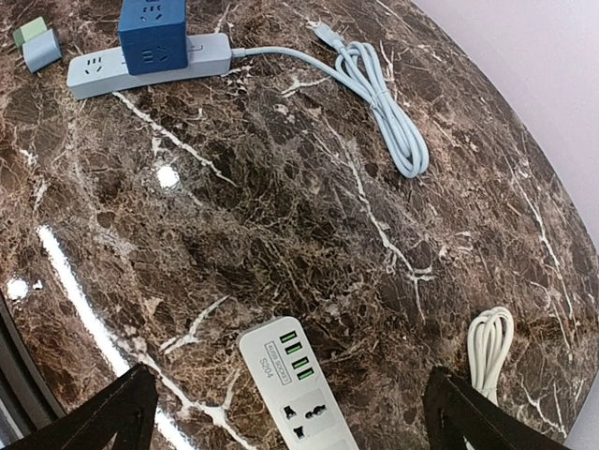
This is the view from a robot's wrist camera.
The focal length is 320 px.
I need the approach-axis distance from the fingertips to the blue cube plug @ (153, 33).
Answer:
0.206 metres
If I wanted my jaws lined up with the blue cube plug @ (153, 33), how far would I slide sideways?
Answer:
0.117 metres to the left
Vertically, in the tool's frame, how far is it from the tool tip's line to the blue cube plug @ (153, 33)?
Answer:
0.138 metres up
